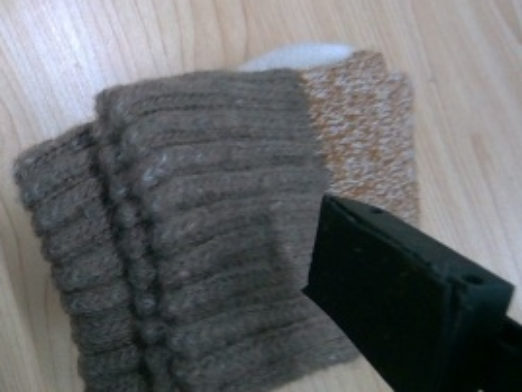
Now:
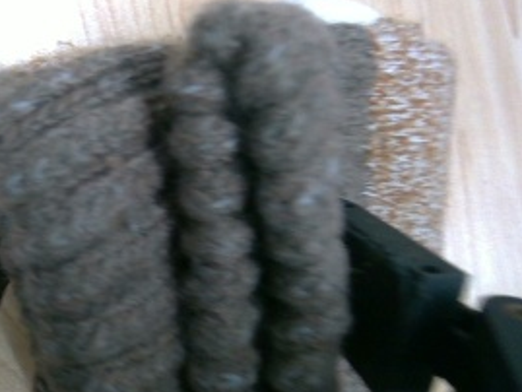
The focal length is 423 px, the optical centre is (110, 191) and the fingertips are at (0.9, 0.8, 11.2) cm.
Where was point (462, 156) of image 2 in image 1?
[480, 156]
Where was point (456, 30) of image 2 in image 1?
[453, 48]
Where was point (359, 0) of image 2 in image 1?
[343, 41]
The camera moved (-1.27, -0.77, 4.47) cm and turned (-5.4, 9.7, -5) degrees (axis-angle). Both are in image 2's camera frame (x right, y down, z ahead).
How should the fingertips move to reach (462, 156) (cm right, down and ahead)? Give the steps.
Match in image 1: (480, 156)
Lens distortion: small
With the camera's turn undone = (480, 156) rotated by (5.4, -9.7, 5) degrees = (374, 148)
Parallax in x = 374 - 462 = -88 px
Pixels from centre = 374 - 110 = 264 px
Depth = (focal length * move right - pixels from centre * move ahead) / parallax = (423 * (-1.27) - 264 * 4.47) / (-88) = (-537.21 - 1180.08) / (-88) = -1717.29 / (-88) = 19.5 cm
Right of the camera: about 16.4 cm
Down from the camera: about -1.6 cm
Offset = (right, down, depth) - fingertips = (16.4, -1.6, 19.5) - (0.9, 0.8, 11.2) = (15.5, -2.4, 8.3) cm
Is that point where the fingertips would close? no
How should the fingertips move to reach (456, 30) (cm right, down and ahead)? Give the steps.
Match in image 1: (453, 48)
Lens distortion: small
With the camera's turn undone = (453, 48) rotated by (5.4, -9.7, 5) degrees = (367, 47)
Parallax in x = 367 - 456 = -89 px
Pixels from centre = 367 - 110 = 257 px
Depth = (focal length * move right - pixels from centre * move ahead) / parallax = (423 * (-1.27) - 257 * 4.47) / (-89) = (-537.21 - 1148.79) / (-89) = -1686 / (-89) = 18.9 cm
Right of the camera: about 15.6 cm
Down from the camera: about -7.3 cm
Offset = (right, down, depth) - fingertips = (15.6, -7.3, 18.9) - (0.9, 0.8, 11.2) = (14.7, -8.1, 7.7) cm
Is that point where the fingertips would close? no
